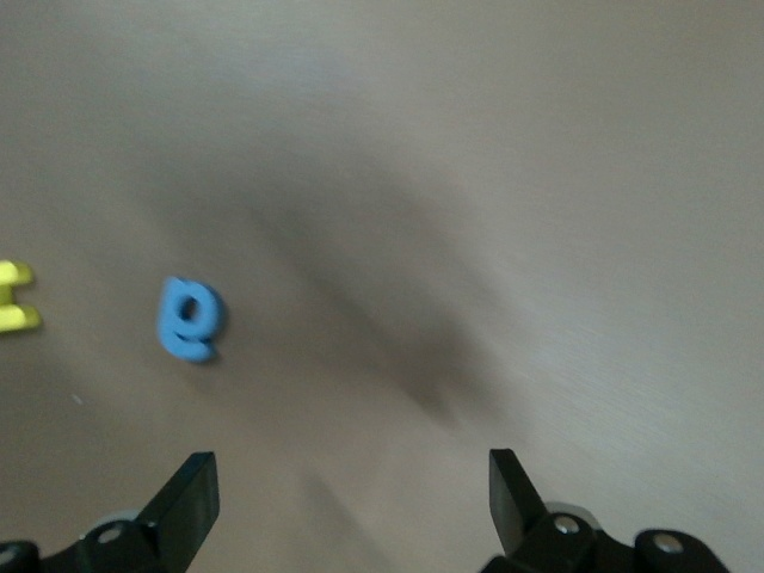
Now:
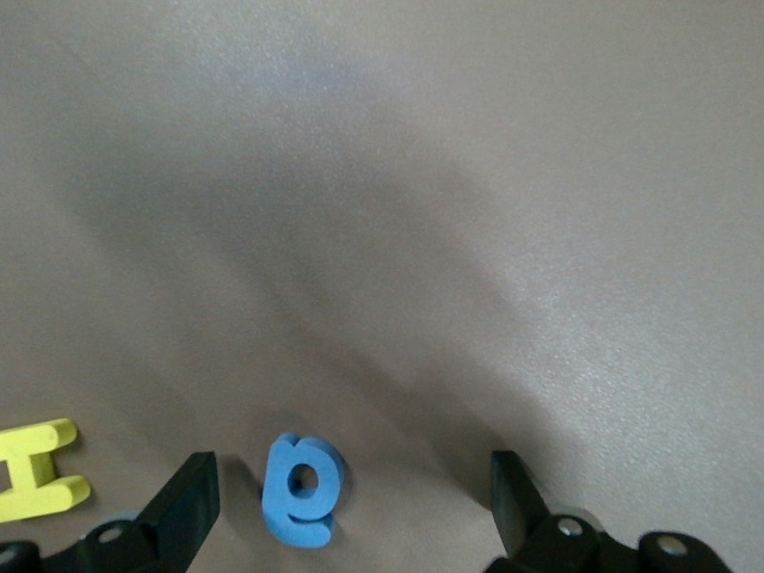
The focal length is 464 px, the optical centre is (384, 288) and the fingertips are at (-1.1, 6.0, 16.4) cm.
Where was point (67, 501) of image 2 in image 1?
[20, 321]
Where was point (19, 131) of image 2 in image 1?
out of view
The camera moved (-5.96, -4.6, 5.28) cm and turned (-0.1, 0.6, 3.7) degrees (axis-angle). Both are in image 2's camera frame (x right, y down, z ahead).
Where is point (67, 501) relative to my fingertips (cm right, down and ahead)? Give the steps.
Match in image 1: (20, 321)
Lens distortion: small
With the camera's turn undone = (20, 321) rotated by (0.1, -0.6, -3.7) degrees = (15, 344)
Parallax in y = 344 - 501 = -157 px
Pixels from centre = 344 - 288 = 56 px
Depth = (focal length * move down - pixels from centre * move ahead) / parallax = (464 * (-4.6) - 56 * 5.28) / (-157) = (-2134.4 - 295.68) / (-157) = -2430.08 / (-157) = 15.5 cm
Right of the camera = (x - centre x) * depth / focal length = (67 - 384) * 15.5 / 464 = -10.6 cm
Down from the camera = (y - centre y) * depth / focal length = (501 - 288) * 15.5 / 464 = 7.1 cm
Offset = (right, down, depth) - fingertips = (-10.6, 7.1, 15.5) - (-1.1, 6.0, 16.4) = (-9.5, 1.1, -0.9) cm
Would the fingertips close on that exact spot? no
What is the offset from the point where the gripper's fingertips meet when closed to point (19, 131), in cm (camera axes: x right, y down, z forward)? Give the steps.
Match in image 1: out of view, so can't triangulate
Estimated depth ~ 15.5 cm
Right of the camera ~ -12.4 cm
Down from the camera ~ -5.3 cm
Offset = (right, down, depth) - fingertips = (-12.4, -5.3, 15.5) - (-1.1, 6.0, 16.4) = (-11.3, -11.3, -0.9) cm
Would the fingertips close on that exact spot? no
